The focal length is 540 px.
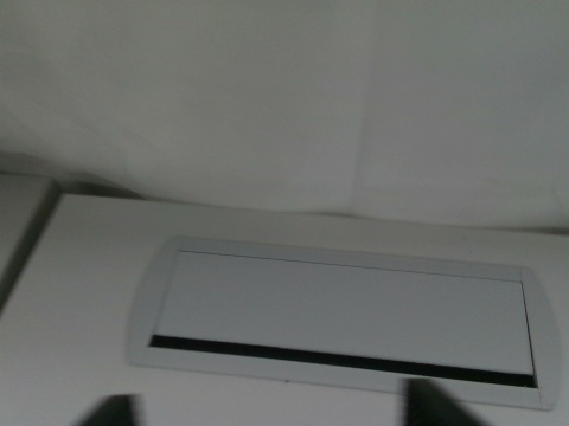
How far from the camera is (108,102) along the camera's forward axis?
43.4cm

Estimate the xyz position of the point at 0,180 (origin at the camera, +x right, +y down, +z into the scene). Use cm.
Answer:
(-29.9, -3.4, 58.1)

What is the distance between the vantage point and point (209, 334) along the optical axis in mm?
464

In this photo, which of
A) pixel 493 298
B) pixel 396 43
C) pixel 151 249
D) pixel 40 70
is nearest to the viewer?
pixel 396 43

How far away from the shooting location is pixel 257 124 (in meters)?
0.421

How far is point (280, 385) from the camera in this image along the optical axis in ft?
1.415

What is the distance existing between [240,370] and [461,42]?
0.298 meters

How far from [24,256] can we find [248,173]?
0.793 feet

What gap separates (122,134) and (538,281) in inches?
15.21

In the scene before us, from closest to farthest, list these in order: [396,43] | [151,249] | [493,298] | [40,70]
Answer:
[396,43] < [40,70] < [493,298] < [151,249]

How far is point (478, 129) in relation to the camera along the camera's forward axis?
382 mm

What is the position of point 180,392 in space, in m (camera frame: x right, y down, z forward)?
(-0.083, 0.144, 0.434)

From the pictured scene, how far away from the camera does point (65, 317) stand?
1.594 feet

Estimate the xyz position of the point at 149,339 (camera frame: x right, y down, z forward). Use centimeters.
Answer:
(-11.5, 10.9, 46.6)

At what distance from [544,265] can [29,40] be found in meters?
0.459

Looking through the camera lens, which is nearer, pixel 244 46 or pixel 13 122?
pixel 244 46

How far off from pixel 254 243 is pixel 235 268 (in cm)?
3.2

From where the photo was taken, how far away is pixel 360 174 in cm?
45.2

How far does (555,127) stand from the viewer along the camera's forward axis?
0.368 metres

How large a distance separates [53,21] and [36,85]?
0.262ft

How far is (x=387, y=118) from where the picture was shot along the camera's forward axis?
0.388 meters

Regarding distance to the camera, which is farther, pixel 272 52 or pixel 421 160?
pixel 421 160

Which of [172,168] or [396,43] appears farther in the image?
[172,168]
